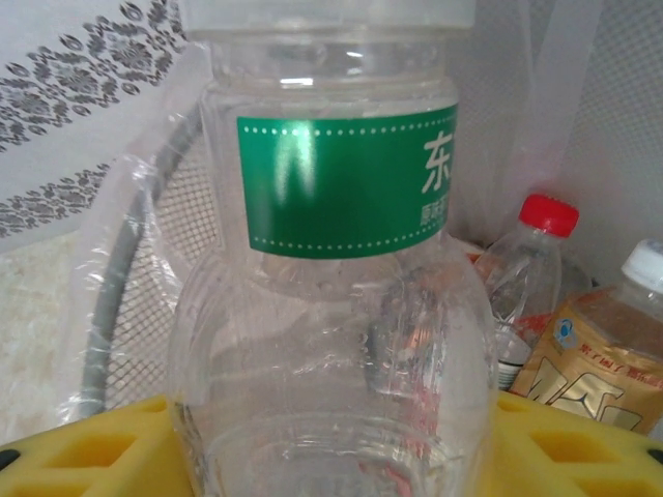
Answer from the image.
> Which sits in front relative to the camera, pixel (656, 279) or pixel (344, 223)?
pixel (344, 223)
> At what distance from the camera does pixel (317, 82) appear?
0.078 meters
> Compute the norm of the vector from the green-label bottle near (342, 186) to pixel (481, 56).
0.136 meters
> Work out how far the green-label bottle near (342, 186) is from the camera's viewpoint.
0.076 meters
> Range to pixel (11, 169)?
0.450 meters
